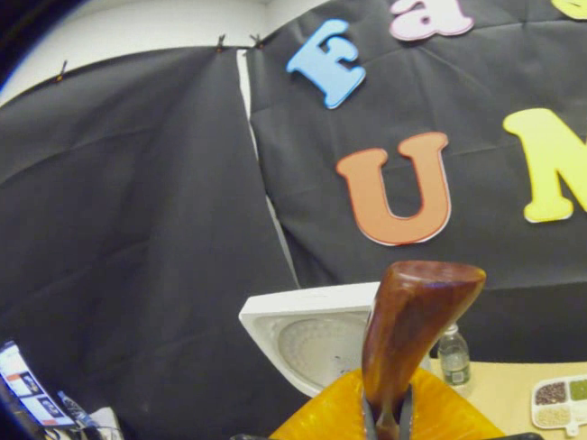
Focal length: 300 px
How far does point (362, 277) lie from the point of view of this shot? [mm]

roughly 809 millimeters

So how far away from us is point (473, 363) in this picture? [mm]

roughly 528 millimeters

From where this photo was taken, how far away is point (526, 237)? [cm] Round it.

roughly 50 centimeters

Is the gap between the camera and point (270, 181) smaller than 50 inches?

yes

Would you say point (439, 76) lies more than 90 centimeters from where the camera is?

no

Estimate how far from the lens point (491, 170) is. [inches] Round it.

roughly 22 inches

